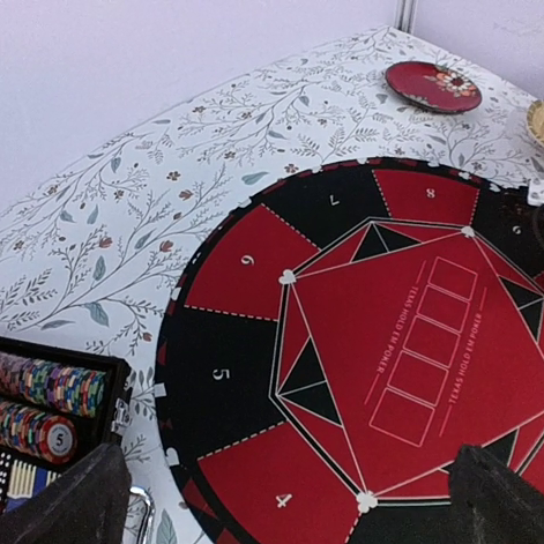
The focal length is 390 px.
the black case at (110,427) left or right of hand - Left
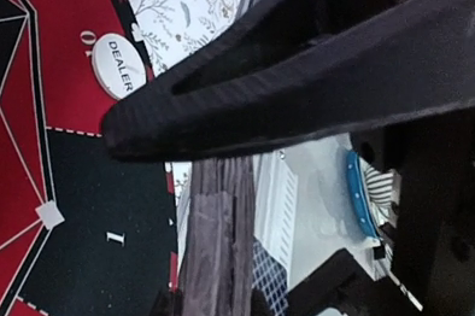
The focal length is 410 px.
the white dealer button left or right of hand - Left
